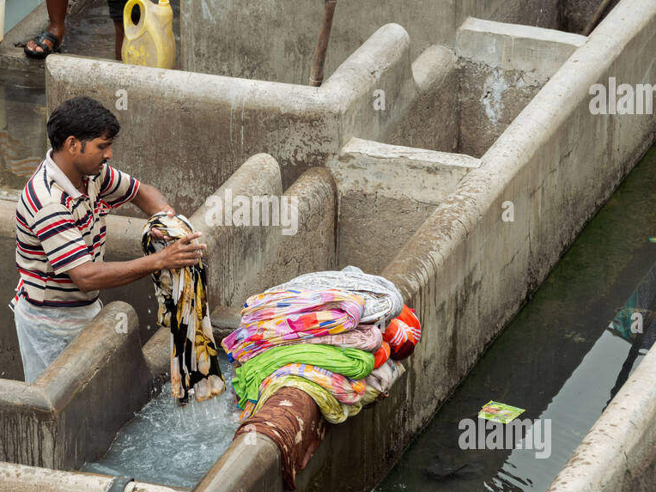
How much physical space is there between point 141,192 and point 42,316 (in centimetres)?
68

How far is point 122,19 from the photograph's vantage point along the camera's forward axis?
782 inches

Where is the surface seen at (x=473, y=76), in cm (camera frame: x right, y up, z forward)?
(79, 92, 1834)

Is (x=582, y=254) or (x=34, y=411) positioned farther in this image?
(x=582, y=254)

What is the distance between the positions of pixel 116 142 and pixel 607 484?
234 inches

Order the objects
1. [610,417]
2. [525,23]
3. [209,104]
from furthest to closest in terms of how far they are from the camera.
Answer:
[525,23]
[209,104]
[610,417]

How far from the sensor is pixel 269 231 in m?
14.6

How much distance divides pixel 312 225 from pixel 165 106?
114 cm

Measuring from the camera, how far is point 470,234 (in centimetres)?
1456

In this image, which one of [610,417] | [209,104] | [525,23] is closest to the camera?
[610,417]

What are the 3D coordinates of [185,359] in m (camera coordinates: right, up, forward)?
(-0.56, -0.44, 13.13)

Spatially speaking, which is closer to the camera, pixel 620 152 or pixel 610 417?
pixel 610 417

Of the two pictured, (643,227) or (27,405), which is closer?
(27,405)

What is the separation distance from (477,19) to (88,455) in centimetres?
628

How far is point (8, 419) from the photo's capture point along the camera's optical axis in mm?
12257

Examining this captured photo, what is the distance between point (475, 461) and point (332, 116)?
201 cm

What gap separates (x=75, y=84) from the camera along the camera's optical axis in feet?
53.5

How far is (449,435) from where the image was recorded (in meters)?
14.7

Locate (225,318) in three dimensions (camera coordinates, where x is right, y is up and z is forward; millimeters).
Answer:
(-429, -305, 14032)

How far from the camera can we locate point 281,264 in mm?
14858

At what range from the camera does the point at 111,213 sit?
15.5 metres

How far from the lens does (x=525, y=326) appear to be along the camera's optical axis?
16338 mm

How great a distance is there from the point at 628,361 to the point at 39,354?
12.0 ft
